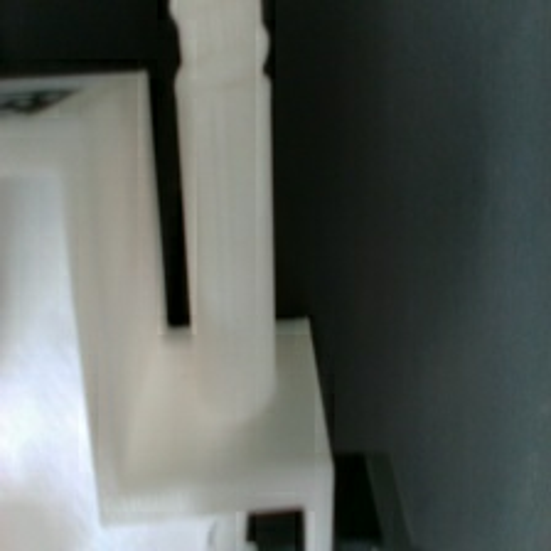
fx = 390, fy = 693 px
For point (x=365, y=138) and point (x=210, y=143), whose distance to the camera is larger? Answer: point (x=365, y=138)
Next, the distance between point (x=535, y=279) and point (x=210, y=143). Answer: 7.4 centimeters
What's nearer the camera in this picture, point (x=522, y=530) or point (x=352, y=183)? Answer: point (x=352, y=183)
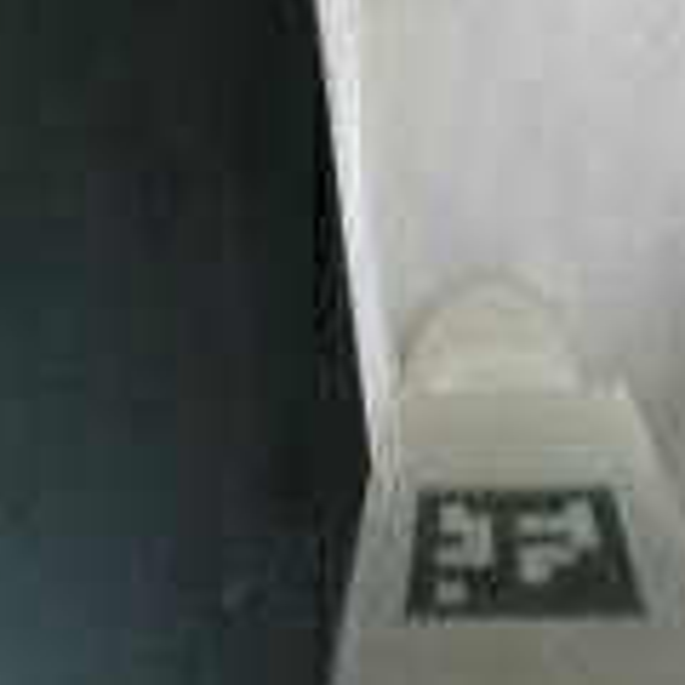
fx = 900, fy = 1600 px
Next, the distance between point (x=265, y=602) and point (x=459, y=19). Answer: 6.4 centimeters
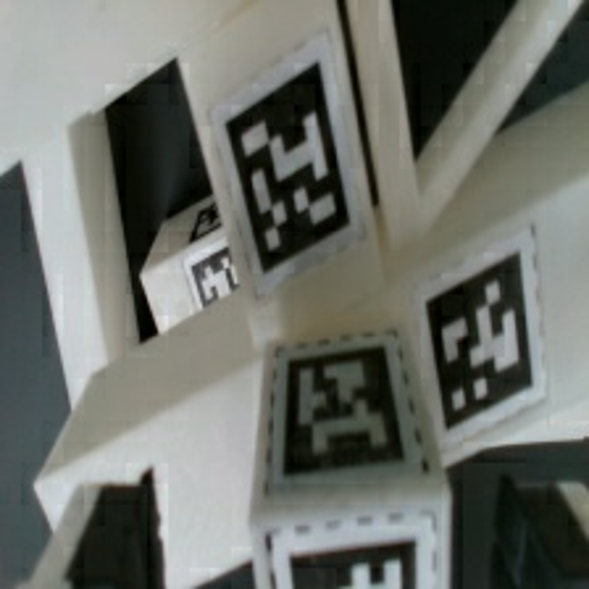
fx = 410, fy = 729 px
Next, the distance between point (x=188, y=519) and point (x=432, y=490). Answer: 6.6 centimeters
